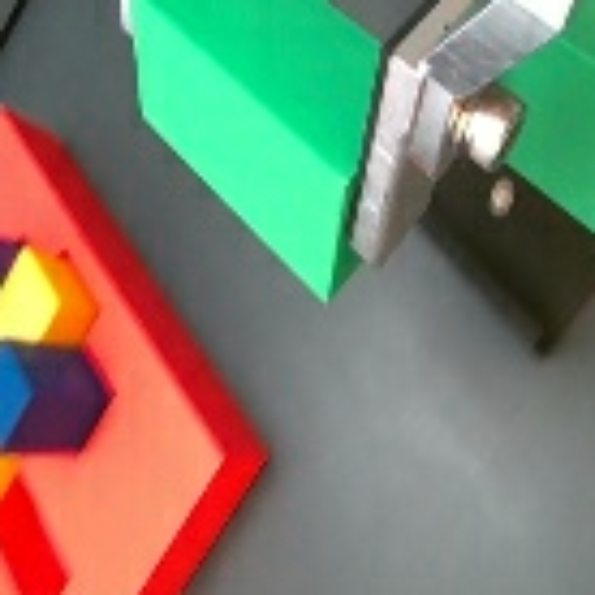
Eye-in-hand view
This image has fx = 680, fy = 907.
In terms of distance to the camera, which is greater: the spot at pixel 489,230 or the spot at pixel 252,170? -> spot at pixel 489,230
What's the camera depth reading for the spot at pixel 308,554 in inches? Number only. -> 14.0
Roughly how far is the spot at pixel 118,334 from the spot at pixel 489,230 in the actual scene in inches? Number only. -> 7.4
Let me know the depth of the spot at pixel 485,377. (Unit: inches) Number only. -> 13.0
